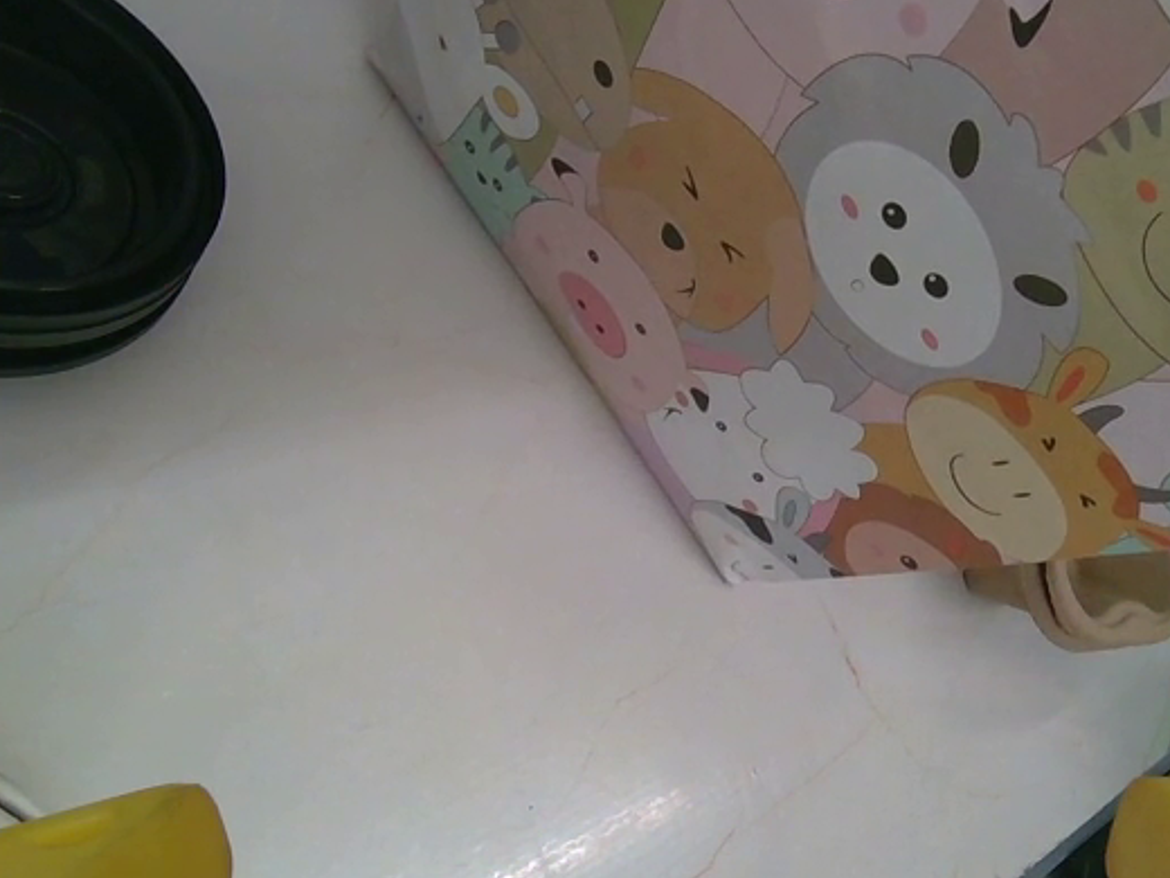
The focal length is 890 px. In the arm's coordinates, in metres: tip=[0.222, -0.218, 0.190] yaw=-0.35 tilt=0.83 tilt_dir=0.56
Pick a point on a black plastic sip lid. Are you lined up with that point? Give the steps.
Black plastic sip lid: pixel (77, 160)
Where the gripper would land, going straight down: (309, 724)
Offset right in the picture ≈ -0.064 m
Offset up in the picture ≈ 0.131 m
Picture right, in the arm's axes = (cos(yaw), sin(yaw)) = (cos(-0.35), sin(-0.35)) = (0.939, -0.343)
Picture up, in the arm's axes = (-sin(yaw), cos(yaw)) = (0.343, 0.939)
Move = offset right × picture right + offset up × picture up = -0.064 × (0.939, -0.343) + 0.131 × (0.343, 0.939) = (-0.015, 0.145) m
Goal = tip + move = (0.222, -0.218) + (-0.015, 0.145) = (0.207, -0.073) m
Length of the move = √((-0.015)² + 0.145²) = 0.146 m
Lined up (within 0.02 m)? 0.146 ≥ 0.02, so no
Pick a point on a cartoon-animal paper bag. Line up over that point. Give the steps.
Cartoon-animal paper bag: pixel (948, 264)
Where the gripper would land, going straight down: (309, 724)
Offset right in the picture ≈ 0.083 m
Offset up in the picture ≈ 0.092 m
Picture right, in the arm's axes = (cos(yaw), sin(yaw)) = (cos(-0.35), sin(-0.35)) = (0.939, -0.343)
Picture up, in the arm's axes = (-sin(yaw), cos(yaw)) = (0.343, 0.939)
Move = offset right × picture right + offset up × picture up = 0.083 × (0.939, -0.343) + 0.092 × (0.343, 0.939) = (0.109, 0.058) m
Goal = tip + move = (0.222, -0.218) + (0.109, 0.058) = (0.331, -0.160) m
Length of the move = √(0.109² + 0.058²) = 0.123 m
Lined up to begin with (within 0.02 m)? 0.123 ≥ 0.02, so no
